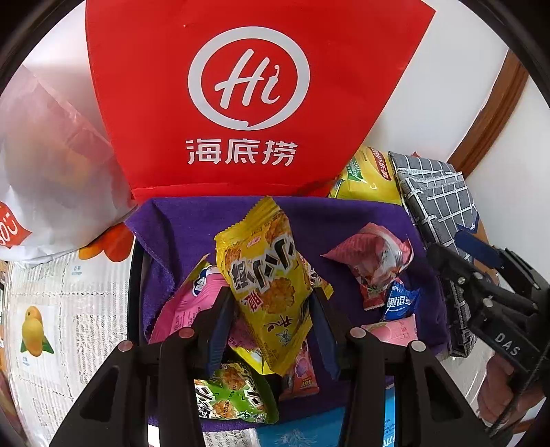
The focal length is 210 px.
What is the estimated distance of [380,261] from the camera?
162 mm

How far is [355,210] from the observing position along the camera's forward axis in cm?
24.6

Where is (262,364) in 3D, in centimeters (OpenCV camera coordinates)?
(-0.7, 9.1, 13.4)

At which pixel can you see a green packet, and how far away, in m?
(233, 395), 0.112 m

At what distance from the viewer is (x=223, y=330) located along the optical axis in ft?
0.296

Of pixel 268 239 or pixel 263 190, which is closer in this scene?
pixel 268 239

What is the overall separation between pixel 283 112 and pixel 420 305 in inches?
10.16

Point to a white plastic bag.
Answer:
[44,178]

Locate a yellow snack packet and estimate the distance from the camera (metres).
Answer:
(264, 285), 0.102 metres

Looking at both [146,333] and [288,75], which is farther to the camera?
[146,333]

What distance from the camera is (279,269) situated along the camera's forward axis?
10.2cm

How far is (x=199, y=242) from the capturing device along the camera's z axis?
0.693 ft

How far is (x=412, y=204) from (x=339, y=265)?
6.05 inches

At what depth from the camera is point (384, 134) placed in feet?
1.038

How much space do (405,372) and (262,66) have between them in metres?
0.180

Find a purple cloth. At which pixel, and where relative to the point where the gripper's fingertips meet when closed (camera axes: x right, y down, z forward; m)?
(330,220), offset (0.070, -0.057, 0.115)

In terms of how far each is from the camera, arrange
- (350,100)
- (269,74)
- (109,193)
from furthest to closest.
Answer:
(109,193) > (350,100) > (269,74)

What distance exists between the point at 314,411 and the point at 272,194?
0.211 meters

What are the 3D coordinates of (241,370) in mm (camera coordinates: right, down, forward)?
(-21, 94, 129)

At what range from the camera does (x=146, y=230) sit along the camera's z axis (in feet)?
0.574

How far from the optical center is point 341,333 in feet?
0.250
